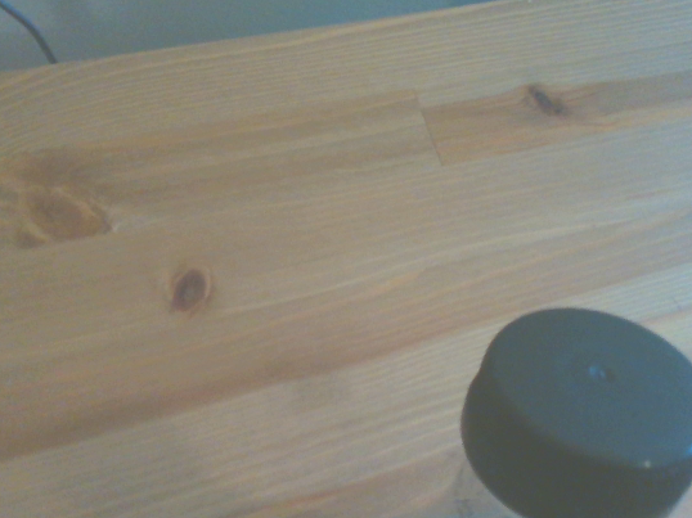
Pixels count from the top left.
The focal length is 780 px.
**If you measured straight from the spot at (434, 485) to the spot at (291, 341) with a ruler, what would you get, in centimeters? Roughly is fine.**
8 cm.

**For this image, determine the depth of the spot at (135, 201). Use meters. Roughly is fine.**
0.34 m.

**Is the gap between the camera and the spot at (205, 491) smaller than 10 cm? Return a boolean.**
False

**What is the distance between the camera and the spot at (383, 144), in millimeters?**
371 mm.

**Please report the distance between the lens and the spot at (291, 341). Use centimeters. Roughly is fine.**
32 cm.

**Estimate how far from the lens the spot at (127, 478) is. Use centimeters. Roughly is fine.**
29 cm.

